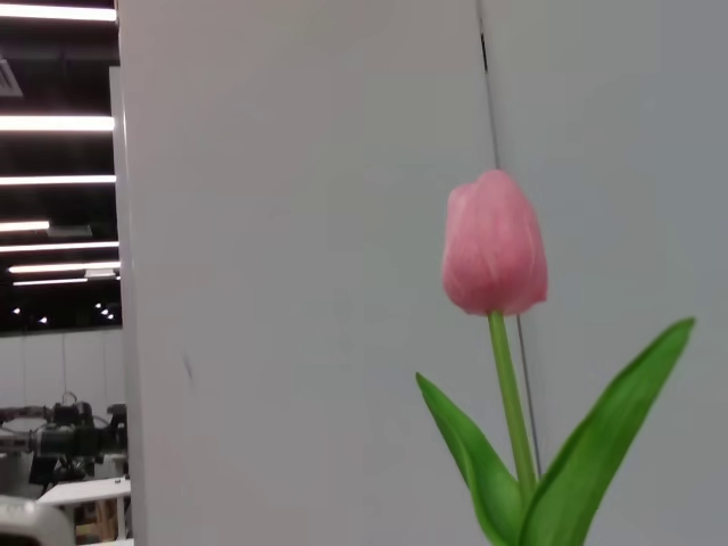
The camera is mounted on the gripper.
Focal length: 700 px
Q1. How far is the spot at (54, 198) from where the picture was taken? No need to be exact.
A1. Its depth is about 618 cm.

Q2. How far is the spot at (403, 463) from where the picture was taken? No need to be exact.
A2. Its depth is about 69 cm.

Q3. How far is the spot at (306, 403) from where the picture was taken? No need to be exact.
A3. Its depth is about 67 cm.

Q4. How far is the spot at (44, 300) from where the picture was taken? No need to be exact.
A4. Its depth is about 629 cm.

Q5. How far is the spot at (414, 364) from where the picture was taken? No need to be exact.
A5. Its depth is about 71 cm.

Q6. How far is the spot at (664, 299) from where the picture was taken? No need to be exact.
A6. Its depth is about 75 cm.

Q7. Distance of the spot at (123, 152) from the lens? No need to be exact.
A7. Maybe 69 cm.

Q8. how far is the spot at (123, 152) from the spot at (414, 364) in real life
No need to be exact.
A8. roughly 35 cm

